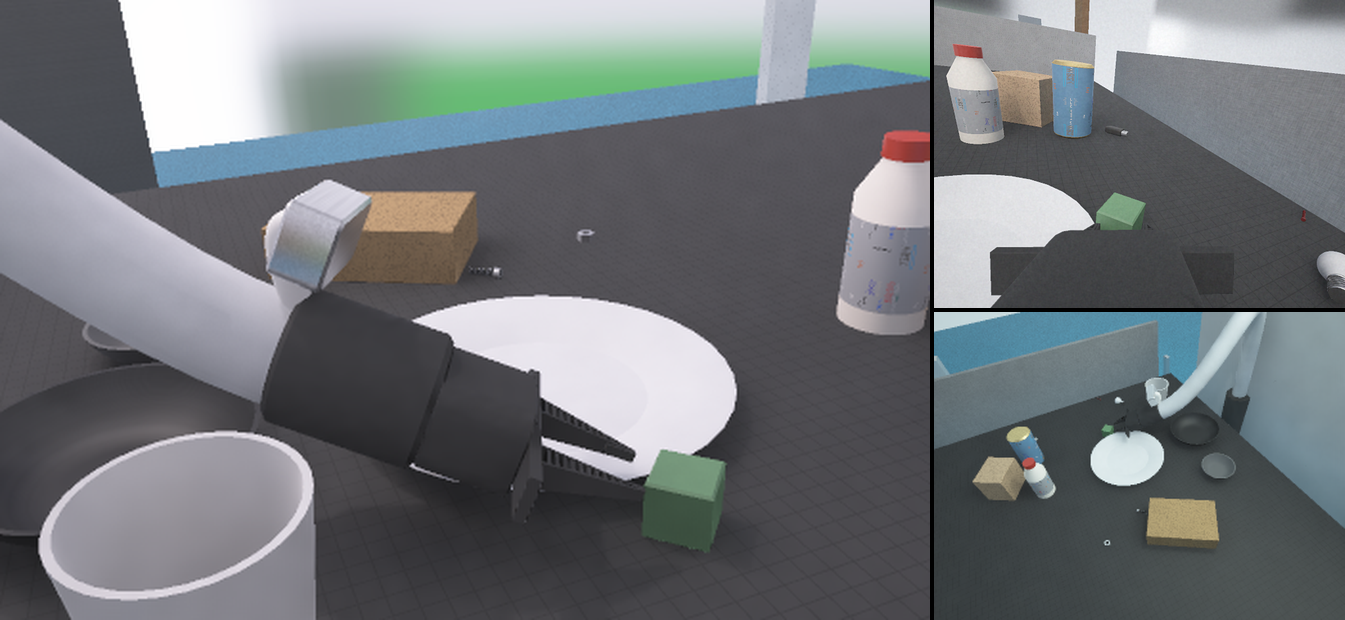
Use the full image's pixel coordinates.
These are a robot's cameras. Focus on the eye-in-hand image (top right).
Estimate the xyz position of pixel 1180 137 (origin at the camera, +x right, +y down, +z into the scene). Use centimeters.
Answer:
(8.8, -3.5, 45.9)

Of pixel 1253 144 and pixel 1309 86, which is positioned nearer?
pixel 1309 86

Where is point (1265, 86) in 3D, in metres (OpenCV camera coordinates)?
(0.262, -0.141, 0.442)

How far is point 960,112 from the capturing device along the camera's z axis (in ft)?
0.932

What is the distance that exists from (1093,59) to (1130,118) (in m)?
0.755

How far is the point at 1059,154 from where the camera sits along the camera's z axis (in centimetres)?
31.0

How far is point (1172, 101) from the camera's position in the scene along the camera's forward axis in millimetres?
743

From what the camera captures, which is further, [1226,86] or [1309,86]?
[1226,86]

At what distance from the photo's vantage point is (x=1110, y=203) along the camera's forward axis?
0.577ft

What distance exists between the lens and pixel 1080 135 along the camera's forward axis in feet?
1.213

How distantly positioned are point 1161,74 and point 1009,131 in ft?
1.919

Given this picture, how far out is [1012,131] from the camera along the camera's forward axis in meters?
0.361

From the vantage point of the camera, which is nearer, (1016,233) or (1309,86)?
(1016,233)

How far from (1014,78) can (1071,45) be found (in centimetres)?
81.8

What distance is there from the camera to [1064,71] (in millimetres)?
321

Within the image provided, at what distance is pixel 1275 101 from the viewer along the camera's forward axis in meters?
0.425

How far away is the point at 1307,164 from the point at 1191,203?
0.920 feet

